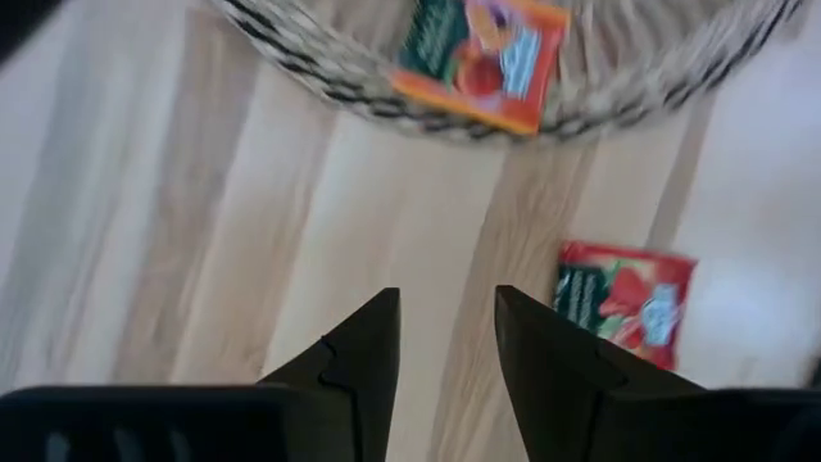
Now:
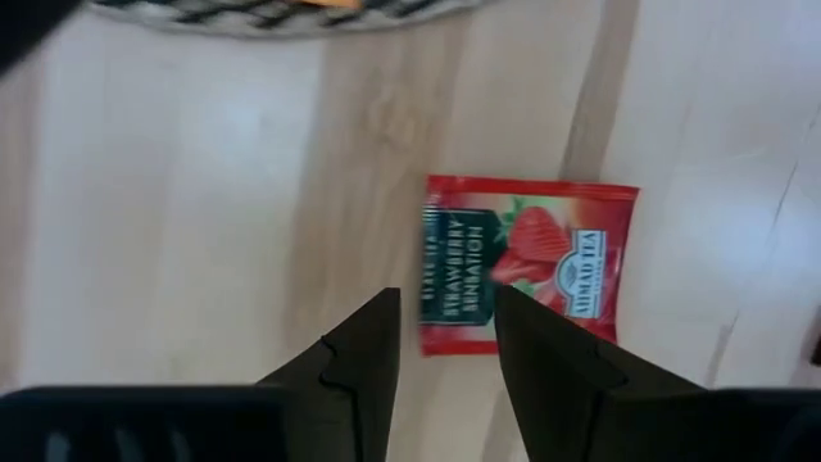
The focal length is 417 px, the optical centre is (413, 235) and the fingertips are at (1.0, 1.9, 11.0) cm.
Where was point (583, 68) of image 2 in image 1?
[664, 182]
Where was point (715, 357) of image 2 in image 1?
[741, 376]
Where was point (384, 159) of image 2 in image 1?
[535, 226]
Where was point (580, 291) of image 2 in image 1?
[656, 326]
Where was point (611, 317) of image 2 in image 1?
[671, 344]
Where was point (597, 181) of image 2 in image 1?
[669, 254]
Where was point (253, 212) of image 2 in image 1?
[447, 253]
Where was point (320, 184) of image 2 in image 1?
[492, 238]
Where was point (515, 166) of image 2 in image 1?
[618, 239]
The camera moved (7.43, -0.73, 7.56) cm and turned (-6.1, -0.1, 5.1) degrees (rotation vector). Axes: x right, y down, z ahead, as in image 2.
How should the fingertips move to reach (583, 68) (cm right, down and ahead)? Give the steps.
Match in image 1: (664, 182)
Lens distortion: small
Without the rotation = (664, 182) rotated by (6.1, 0.1, -5.1) degrees = (663, 113)
Parallax in x = 663 - 583 = 80 px
Pixels from centre = 663 - 413 = 250 px
Depth = (focal length × move right - pixels from centre × move ahead) / parallax = (417 × 7.43 - 250 × 7.56) / 80 = (3098.31 - 1890) / 80 = 1208.31 / 80 = 15.1 cm
Right of the camera = (x - centre x) × depth / focal length = (583 - 413) × 15.1 / 417 = 6.2 cm
Down from the camera = (y - centre y) × depth / focal length = (68 - 235) × 15.1 / 417 = -6.0 cm
Offset = (right, down, depth) - fingertips = (6.2, -6.0, 15.1) - (1.0, 1.9, 11.0) = (5.2, -7.9, 4.1) cm
Between the fingers? no
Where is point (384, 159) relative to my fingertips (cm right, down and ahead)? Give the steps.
Match in image 1: (535, 226)
Lens distortion: small
Without the rotation = (535, 226) rotated by (6.1, 0.1, -5.1) degrees = (534, 170)
Parallax in x = 534 - 384 = 150 px
Pixels from centre = 534 - 413 = 121 px
Depth = (focal length × move right - pixels from centre × move ahead) / parallax = (417 × 7.43 - 121 × 7.56) / 150 = (3098.31 - 914.76) / 150 = 2183.55 / 150 = 14.6 cm
Right of the camera = (x - centre x) × depth / focal length = (384 - 413) × 14.6 / 417 = -1.0 cm
Down from the camera = (y - centre y) × depth / focal length = (159 - 235) × 14.6 / 417 = -2.7 cm
Offset = (right, down, depth) - fingertips = (-1.0, -2.7, 14.6) - (1.0, 1.9, 11.0) = (-2.0, -4.6, 3.6) cm
Between the fingers? no
